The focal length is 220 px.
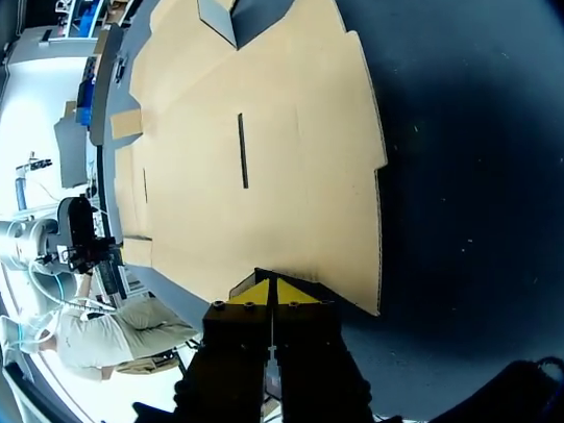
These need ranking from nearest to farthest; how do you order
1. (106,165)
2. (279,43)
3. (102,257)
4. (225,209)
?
(279,43) → (225,209) → (102,257) → (106,165)

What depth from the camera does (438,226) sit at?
2.55 inches

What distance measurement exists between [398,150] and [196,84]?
0.506 ft

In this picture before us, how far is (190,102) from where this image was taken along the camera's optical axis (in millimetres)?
153

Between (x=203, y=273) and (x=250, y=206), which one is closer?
(x=250, y=206)

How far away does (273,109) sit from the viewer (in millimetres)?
104

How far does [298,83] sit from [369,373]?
0.505 ft

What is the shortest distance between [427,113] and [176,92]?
198mm

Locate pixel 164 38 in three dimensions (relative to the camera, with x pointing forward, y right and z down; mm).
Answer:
(180, -146, -217)

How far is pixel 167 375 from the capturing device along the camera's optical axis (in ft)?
8.16

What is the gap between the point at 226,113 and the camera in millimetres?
127

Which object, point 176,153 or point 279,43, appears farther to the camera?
point 176,153

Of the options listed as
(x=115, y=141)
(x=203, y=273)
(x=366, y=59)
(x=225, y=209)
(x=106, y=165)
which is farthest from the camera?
(x=106, y=165)

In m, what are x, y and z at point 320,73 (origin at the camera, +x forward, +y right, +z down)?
(0.083, 0.018, -0.062)

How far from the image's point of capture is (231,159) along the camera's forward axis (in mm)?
130

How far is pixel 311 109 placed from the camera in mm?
90

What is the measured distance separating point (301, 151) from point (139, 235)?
0.949 ft

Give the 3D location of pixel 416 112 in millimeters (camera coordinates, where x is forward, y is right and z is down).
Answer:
(63, 49, -35)

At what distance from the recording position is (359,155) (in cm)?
8.0

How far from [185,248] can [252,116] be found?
134 millimetres

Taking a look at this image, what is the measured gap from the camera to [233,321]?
0.07 metres

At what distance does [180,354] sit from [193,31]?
12.907 ft

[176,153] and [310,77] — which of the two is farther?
[176,153]
